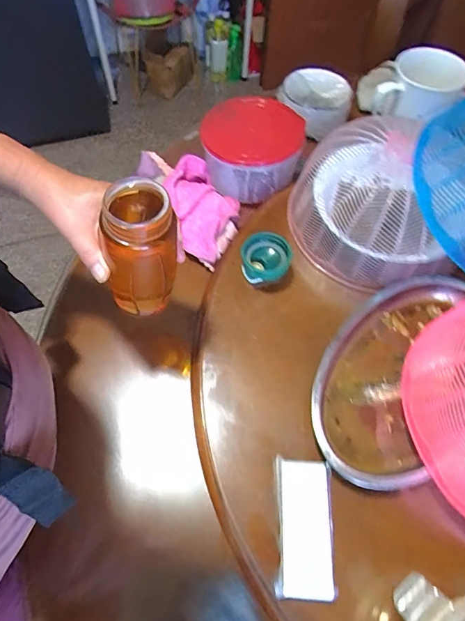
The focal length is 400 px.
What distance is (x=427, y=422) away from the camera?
0.391m

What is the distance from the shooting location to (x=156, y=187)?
0.322 m

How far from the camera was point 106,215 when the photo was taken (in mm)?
305

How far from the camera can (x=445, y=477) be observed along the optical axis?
0.379 m

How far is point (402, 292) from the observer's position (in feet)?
1.644

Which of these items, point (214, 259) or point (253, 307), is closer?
point (253, 307)

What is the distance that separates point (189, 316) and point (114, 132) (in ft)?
5.241

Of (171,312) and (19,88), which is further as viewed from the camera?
(19,88)

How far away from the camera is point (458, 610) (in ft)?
0.995

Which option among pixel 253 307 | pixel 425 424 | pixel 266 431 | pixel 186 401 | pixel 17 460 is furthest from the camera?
pixel 186 401

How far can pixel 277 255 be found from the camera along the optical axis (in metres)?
0.513

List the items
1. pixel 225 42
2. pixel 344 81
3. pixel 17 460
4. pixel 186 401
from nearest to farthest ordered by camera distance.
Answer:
pixel 17 460
pixel 344 81
pixel 186 401
pixel 225 42

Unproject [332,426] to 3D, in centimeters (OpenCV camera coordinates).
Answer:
(10.8, 12.5, 43.3)

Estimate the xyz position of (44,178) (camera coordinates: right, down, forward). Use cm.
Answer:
(-16.7, -11.7, 34.7)

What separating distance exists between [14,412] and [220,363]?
0.771 feet

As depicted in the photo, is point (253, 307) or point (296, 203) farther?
point (296, 203)

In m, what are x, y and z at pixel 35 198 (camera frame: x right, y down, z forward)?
(-0.177, -0.101, 0.351)

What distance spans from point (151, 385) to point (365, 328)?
1.806 feet

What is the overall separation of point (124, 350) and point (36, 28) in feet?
4.802

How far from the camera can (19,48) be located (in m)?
1.395

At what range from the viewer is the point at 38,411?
0.314 meters

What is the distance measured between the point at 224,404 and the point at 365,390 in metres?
0.160

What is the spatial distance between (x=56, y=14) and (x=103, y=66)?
0.411 meters
